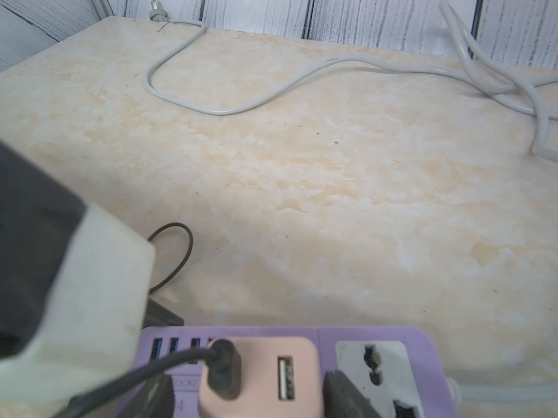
**Question:** If someone at the camera is told to take the leftmost of the two, which do they pick, the pink adapter at (261,417) or the free socket at (378,376)?
**Answer:** The pink adapter

**Question:** To come at the free socket at (378,376) from its side facing the gripper, should you approach it from its left or right, in the camera's view?
**Answer:** Left

**Question:** A time-of-flight sensor at the camera times light round trips. Which gives the longer round trip: the free socket at (378,376) or the pink adapter at (261,417)?
**Answer:** The free socket

